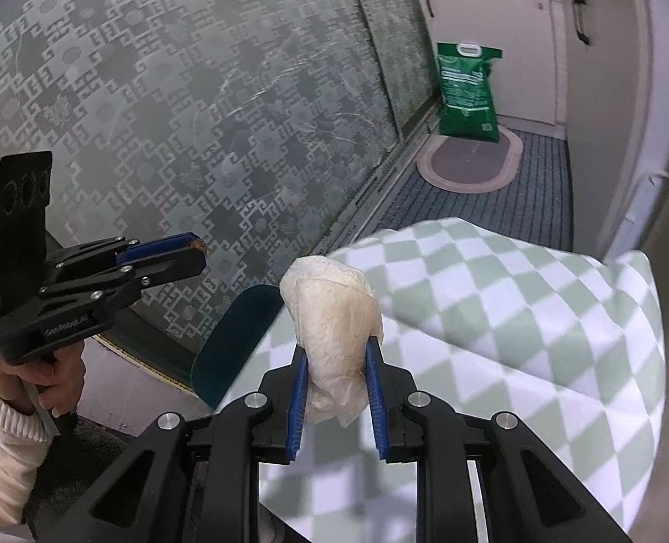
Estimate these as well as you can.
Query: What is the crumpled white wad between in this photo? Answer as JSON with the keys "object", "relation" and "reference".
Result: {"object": "crumpled white wad", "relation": "between", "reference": "gripper jaws"}
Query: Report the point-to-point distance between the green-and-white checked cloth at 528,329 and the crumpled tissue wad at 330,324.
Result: Best guess: 0.119 m.
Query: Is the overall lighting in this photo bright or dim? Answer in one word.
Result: Dim
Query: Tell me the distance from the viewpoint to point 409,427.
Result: 0.070 m from the camera.
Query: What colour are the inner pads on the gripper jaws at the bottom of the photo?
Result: Blue
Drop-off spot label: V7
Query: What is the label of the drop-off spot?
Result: The drop-off spot is labelled V7.
